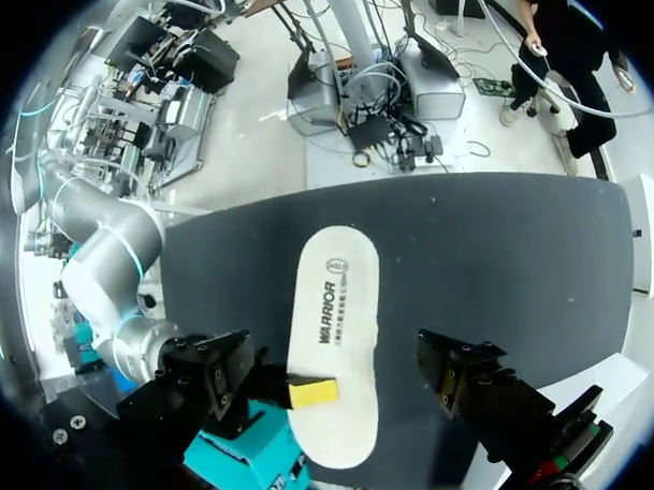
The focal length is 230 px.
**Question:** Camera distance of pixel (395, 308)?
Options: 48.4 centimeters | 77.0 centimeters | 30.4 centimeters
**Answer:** 30.4 centimeters

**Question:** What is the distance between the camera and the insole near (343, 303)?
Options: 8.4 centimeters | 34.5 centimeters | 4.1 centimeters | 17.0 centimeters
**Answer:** 17.0 centimeters

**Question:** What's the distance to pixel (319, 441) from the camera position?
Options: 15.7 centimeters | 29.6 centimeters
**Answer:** 15.7 centimeters

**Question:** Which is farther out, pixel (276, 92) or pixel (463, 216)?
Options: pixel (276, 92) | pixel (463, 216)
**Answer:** pixel (276, 92)

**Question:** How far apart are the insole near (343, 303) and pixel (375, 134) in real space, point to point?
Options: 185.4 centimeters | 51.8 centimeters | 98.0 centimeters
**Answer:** 98.0 centimeters

